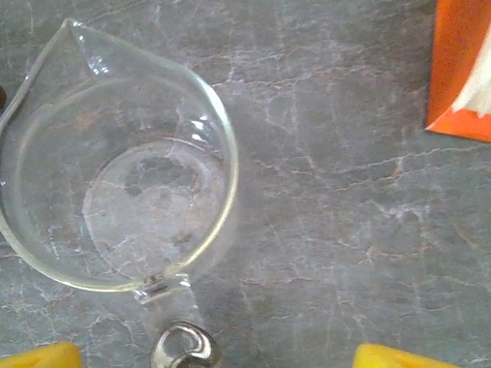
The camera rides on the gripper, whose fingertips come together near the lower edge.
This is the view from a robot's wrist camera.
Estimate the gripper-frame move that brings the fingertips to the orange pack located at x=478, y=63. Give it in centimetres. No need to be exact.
12 right, then 6 up, then 12 forward

